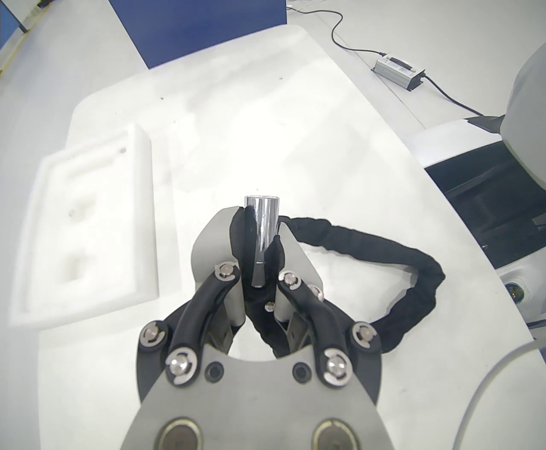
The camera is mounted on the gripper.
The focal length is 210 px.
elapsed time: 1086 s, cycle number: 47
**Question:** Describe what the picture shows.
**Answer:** A robot gripper holds a shiny cylindrical object with a black fabric-covered loop above a white table, with a white block with recesses to the left and a device with a cable on the floor behind.

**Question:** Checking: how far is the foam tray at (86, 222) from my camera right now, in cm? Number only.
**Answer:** 29.1

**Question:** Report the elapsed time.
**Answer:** 1086 s

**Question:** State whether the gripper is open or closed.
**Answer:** The gripper is mostly closed, with its fingers around a shiny metal cylinder.

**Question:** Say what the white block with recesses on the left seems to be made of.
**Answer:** It seems to be made of white foam.

